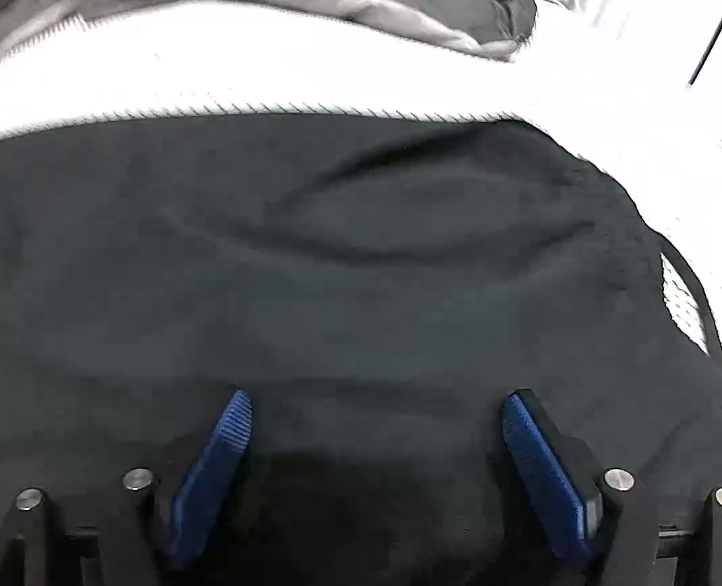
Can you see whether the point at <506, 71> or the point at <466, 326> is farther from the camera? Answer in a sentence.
I think the point at <506, 71>.
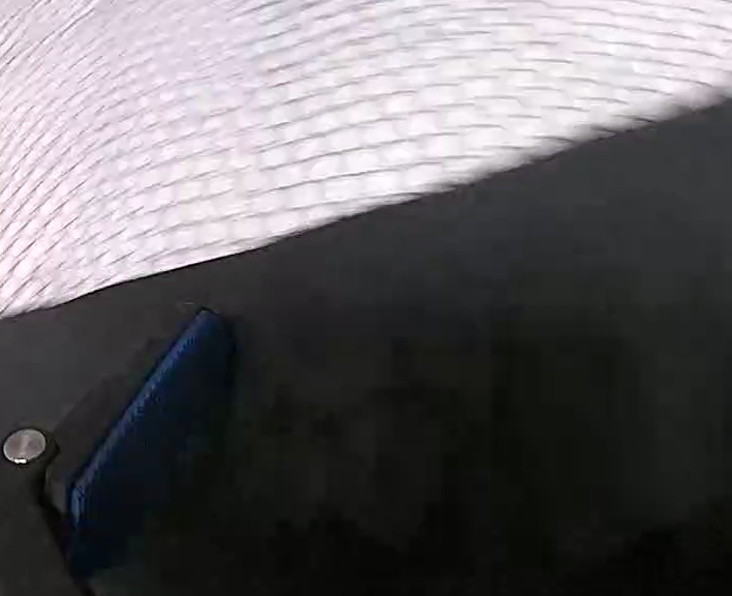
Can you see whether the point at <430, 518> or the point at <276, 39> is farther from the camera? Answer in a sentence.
I think the point at <276, 39>.
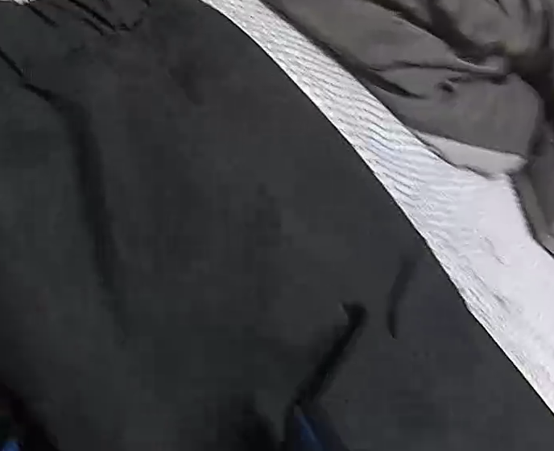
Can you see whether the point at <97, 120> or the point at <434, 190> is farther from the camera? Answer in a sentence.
I think the point at <434, 190>.
